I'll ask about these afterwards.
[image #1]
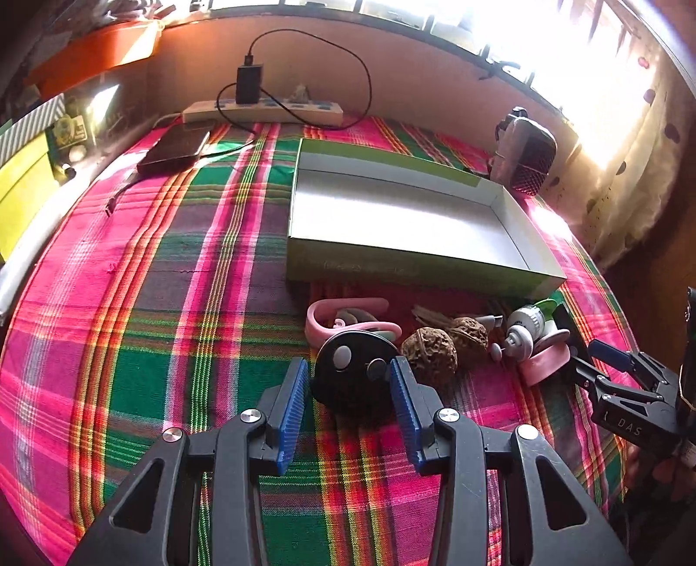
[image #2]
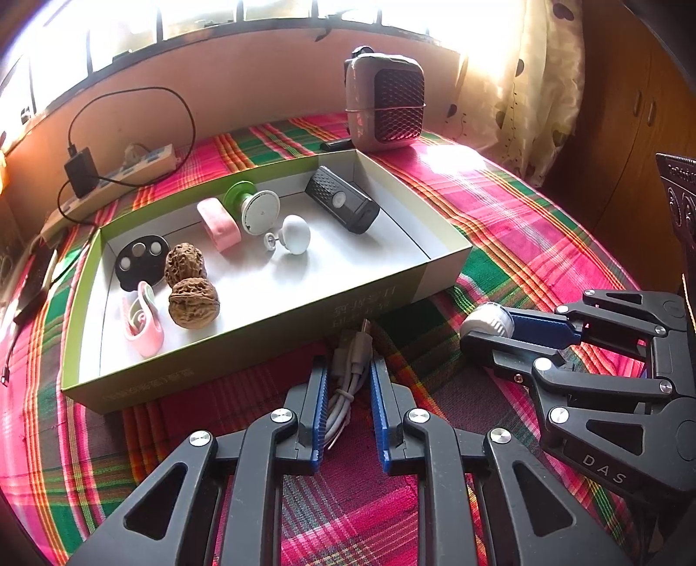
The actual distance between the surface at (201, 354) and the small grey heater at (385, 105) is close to 0.303 m.
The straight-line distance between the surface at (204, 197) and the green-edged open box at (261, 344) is 0.145 m.
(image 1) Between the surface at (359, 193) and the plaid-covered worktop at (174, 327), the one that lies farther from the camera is the surface at (359, 193).
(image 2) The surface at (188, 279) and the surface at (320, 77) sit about 0.483 m from each other.
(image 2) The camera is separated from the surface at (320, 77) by 0.386 m.
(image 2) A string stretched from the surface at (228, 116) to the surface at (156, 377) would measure 0.466 m.
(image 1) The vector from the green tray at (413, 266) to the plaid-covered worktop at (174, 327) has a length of 0.144 m.
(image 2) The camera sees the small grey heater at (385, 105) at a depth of 0.248 m.
